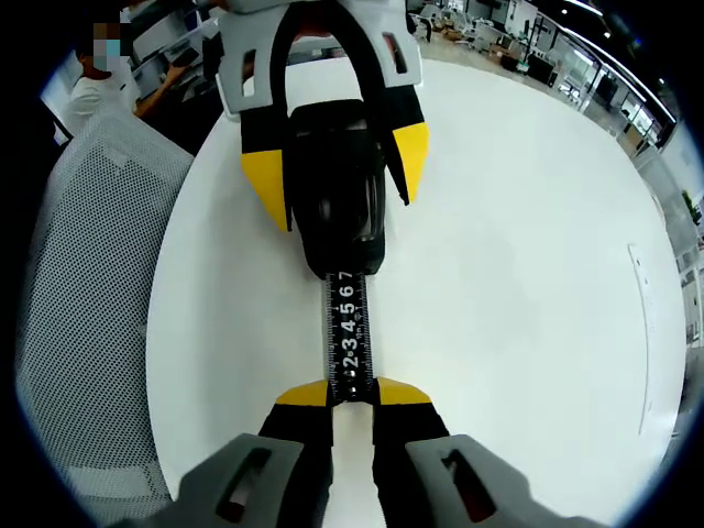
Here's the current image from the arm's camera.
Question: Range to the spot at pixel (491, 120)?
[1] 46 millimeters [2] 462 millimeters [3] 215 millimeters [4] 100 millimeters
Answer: 3

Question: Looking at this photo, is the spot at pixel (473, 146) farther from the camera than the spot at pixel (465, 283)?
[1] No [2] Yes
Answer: 2

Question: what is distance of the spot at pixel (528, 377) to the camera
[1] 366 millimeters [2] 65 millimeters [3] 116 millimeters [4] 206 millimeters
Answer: 3

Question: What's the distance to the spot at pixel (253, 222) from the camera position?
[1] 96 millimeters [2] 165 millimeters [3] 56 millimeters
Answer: 2

